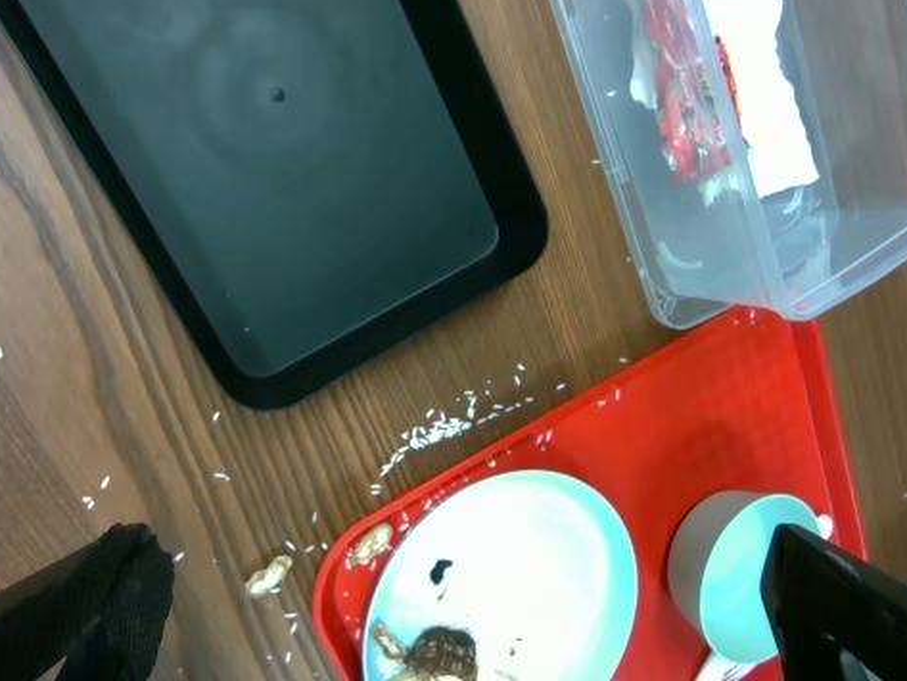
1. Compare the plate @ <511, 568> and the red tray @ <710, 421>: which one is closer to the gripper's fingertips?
The plate.
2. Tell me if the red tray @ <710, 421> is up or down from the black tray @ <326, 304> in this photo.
Down.
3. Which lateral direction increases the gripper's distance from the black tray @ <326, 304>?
Right.
